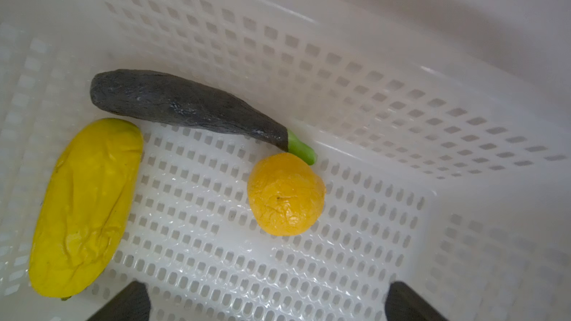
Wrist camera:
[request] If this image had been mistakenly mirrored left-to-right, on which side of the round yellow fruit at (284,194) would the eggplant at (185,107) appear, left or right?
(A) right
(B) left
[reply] A
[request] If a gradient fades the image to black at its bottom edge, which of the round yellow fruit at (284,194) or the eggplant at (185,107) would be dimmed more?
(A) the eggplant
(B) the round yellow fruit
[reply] B
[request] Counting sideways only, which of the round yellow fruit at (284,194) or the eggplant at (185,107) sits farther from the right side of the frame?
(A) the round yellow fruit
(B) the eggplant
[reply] B
